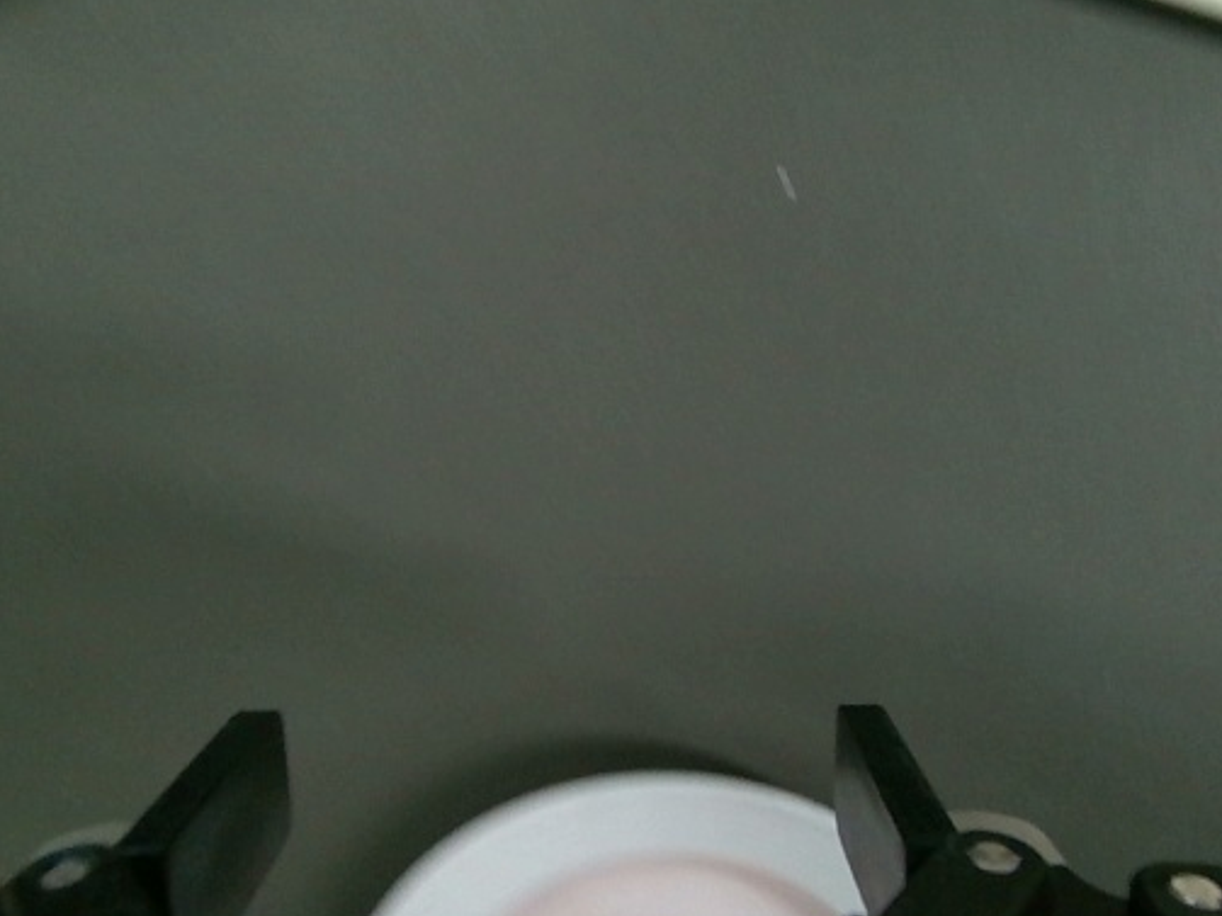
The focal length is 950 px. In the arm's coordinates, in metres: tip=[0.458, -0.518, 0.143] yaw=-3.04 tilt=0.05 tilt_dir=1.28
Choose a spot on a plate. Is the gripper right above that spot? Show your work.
Plate: at (625, 878)
Spot straight below the gripper: (602, 538)
Error right in the image ≈ 0.005 m
Error up in the image ≈ -0.117 m
Image right, in the arm's axes = (cos(yaw), sin(yaw)) = (cos(-3.04), sin(-3.04)) = (-0.995, -0.101)
Image up, in the arm's axes = (-sin(yaw), cos(yaw)) = (0.101, -0.995)
Move = error right × image right + error up × image up = 0.005 × (-0.995, -0.101) + (-0.117) × (0.101, -0.995) = (-0.017, 0.116) m
New position = tip + move = (0.458, -0.518) + (-0.017, 0.116) = (0.441, -0.402) m
Distance to move = √((-0.017)² + 0.116²) = 0.117 m
Lined up (within 0.02 m)? 0.117 ≥ 0.02, so no
